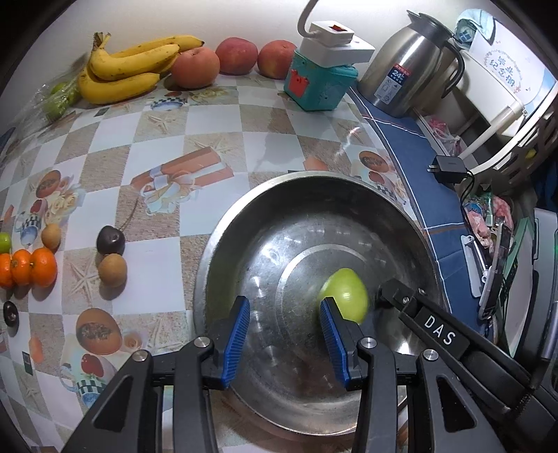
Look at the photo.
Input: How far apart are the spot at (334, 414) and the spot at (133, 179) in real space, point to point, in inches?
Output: They're about 11.3 in apart.
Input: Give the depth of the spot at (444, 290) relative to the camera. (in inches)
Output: Depth: 9.0 in.
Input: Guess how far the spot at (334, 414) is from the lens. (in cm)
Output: Maybe 13.5 cm.
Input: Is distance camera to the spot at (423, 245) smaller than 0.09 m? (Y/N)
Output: N.
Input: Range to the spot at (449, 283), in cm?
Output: 23.7 cm.
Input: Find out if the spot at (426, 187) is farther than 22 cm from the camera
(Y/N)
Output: Y.
